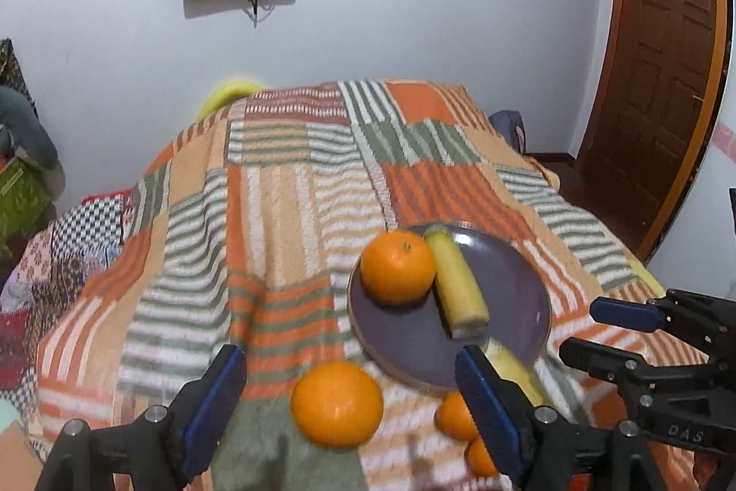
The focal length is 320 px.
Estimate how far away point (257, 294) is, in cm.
28.3
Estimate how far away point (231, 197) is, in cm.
35.0
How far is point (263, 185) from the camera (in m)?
0.396
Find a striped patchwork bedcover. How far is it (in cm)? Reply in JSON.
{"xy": [240, 237], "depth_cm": 31.4}
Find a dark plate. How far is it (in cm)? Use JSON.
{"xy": [410, 342], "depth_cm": 25.5}
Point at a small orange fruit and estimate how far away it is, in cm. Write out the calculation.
Pixel: (398, 263)
Endpoints: (361, 276), (434, 259)
Span in the image = sqrt((434 - 361)^2 + (276 - 259)^2) = 75 px
True span: about 6.5 cm
Distance from the camera = focal length * true span / span in the image = 320 * 6.5 / 75 = 27.7 cm
